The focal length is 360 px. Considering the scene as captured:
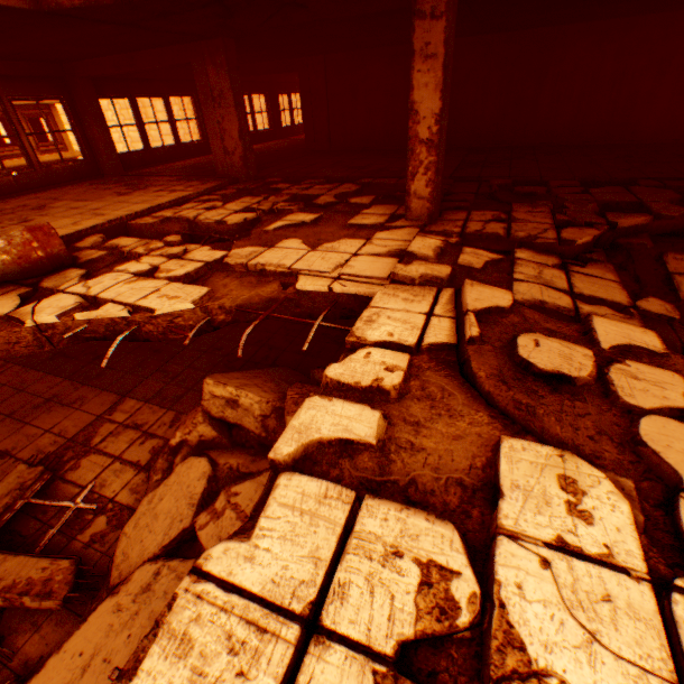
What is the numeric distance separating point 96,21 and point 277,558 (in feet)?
25.2

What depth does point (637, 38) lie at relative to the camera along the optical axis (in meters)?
8.46

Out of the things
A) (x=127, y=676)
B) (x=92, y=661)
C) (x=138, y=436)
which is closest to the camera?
(x=127, y=676)

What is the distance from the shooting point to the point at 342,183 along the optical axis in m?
8.13

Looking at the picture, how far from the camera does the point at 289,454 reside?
190 centimetres

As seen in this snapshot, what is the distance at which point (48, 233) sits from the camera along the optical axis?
4112 millimetres

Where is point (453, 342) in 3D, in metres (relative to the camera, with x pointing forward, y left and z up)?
(2.62, -0.81, 0.00)

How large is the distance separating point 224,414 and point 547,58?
38.3 feet

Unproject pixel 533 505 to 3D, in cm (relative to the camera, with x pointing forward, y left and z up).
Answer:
(157, -83, -70)

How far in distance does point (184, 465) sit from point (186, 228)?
3822 mm

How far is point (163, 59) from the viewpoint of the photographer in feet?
26.0

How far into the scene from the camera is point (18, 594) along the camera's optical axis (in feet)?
12.2

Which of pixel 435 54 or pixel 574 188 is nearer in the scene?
pixel 435 54

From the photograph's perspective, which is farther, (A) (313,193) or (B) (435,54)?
(A) (313,193)

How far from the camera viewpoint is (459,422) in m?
2.09

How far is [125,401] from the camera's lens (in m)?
6.71

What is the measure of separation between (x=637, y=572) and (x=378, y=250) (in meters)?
3.49

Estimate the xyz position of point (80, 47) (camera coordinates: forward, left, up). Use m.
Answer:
(6.99, 5.19, 5.84)

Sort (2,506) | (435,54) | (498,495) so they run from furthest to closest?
(2,506)
(435,54)
(498,495)

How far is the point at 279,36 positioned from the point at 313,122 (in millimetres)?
4957

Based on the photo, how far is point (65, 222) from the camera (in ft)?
20.0

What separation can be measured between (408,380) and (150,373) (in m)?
6.64

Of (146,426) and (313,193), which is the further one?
(313,193)
